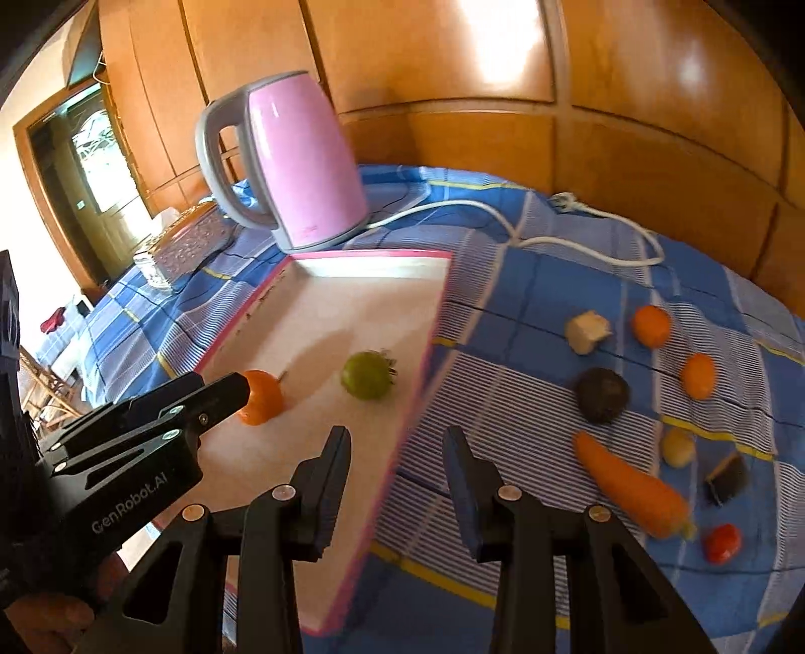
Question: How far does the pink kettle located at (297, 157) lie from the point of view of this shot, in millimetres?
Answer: Roughly 293 mm.

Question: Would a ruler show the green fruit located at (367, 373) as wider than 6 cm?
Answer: Nope.

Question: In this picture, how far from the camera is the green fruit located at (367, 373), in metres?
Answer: Roughly 0.196 m.

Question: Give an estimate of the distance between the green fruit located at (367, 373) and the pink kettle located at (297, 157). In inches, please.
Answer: Roughly 10.8 in.

